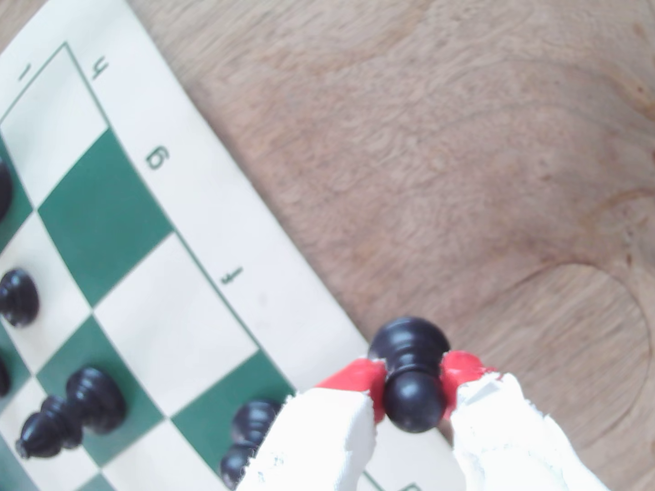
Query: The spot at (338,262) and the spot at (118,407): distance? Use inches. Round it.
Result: 3
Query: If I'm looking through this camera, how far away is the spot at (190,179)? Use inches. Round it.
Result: 6
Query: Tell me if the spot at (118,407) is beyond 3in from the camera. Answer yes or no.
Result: yes
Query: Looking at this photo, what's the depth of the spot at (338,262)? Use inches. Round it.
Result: 5
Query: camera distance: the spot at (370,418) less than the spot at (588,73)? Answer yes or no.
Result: yes
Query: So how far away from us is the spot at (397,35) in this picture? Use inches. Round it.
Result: 5
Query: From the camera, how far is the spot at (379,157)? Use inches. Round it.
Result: 5
